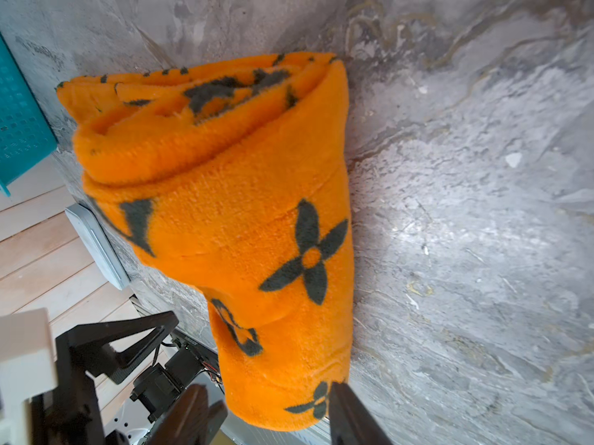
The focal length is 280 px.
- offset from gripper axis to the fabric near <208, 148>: Left: 2.3 cm, up: 7.3 cm
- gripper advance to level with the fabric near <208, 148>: 3.3 cm
